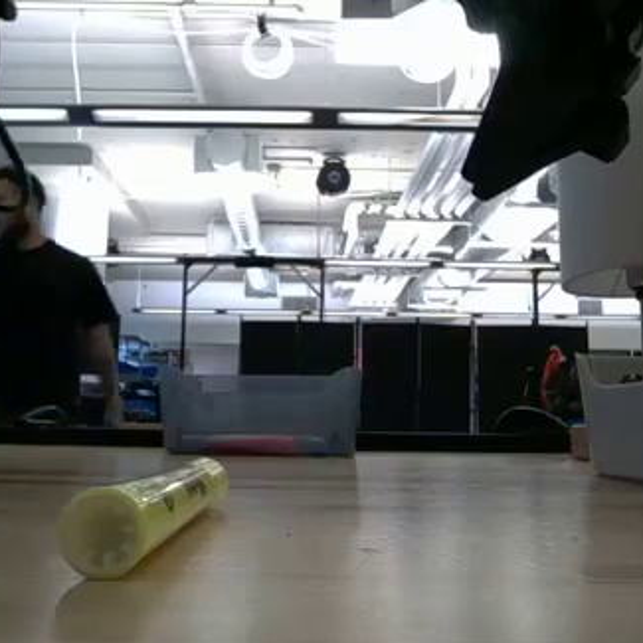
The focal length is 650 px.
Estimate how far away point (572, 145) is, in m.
0.37
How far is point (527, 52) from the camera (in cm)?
33.3
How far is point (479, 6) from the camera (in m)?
0.38
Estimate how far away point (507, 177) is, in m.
0.37
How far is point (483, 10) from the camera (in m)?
0.38
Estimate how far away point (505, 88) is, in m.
0.34
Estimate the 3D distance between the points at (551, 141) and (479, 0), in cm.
9.3
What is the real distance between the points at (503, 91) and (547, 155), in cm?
4.9
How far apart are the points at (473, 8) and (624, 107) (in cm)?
10.8
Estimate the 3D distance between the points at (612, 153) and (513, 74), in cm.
11.3
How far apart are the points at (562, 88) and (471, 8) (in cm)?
10.2
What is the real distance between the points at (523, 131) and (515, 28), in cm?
4.9
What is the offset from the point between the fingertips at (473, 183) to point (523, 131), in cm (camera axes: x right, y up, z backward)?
1.7, 1.8, 3.2
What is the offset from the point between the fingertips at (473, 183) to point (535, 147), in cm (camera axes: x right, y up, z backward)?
3.6, 2.1, -0.2
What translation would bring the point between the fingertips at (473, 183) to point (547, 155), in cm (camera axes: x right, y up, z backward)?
4.1, 1.5, 0.2
